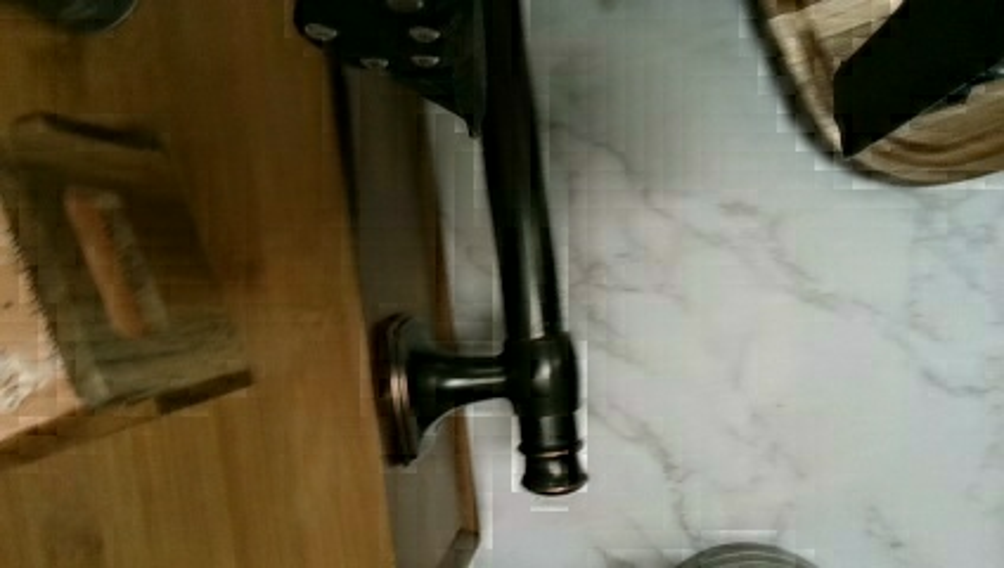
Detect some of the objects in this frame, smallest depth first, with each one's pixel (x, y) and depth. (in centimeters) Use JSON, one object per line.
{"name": "wooden box", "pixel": [112, 311], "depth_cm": 17.3}
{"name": "woven basket", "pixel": [811, 39], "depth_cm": 30.3}

